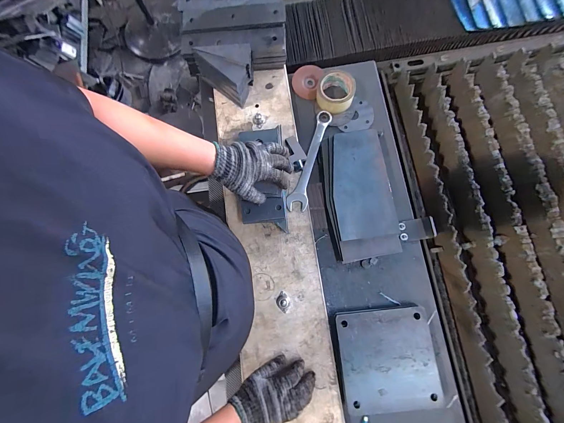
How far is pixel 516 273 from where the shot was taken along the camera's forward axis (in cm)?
66.0

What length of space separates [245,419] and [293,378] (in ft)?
0.380

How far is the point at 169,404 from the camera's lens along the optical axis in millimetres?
218

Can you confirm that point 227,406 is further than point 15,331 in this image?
Yes

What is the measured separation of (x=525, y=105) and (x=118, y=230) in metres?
1.014

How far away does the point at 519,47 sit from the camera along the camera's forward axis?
74.9cm

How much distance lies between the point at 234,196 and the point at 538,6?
3.494ft

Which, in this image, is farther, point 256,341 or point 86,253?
point 256,341

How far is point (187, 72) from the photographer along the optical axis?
1.729 m

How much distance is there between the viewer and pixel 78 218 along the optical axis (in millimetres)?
195

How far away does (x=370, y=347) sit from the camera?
56.7 centimetres

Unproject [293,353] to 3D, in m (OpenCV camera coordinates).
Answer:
(0.026, 0.317, 0.579)

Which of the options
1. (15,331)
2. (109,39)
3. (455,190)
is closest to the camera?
(15,331)

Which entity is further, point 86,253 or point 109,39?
point 109,39

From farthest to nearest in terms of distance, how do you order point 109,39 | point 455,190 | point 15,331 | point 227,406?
point 109,39 > point 455,190 > point 227,406 > point 15,331

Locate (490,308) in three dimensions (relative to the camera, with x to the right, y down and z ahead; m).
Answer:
(0.528, 0.246, 0.656)

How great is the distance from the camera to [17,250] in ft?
0.530

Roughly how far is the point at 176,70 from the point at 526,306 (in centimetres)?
207.7

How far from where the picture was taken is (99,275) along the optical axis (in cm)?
19.6

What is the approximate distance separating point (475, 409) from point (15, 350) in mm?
939

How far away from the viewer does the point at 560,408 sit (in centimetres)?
58.6

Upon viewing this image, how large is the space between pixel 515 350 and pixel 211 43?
3.367ft

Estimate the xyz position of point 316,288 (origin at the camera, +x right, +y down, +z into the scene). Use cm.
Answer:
(8.1, 17.9, 60.8)
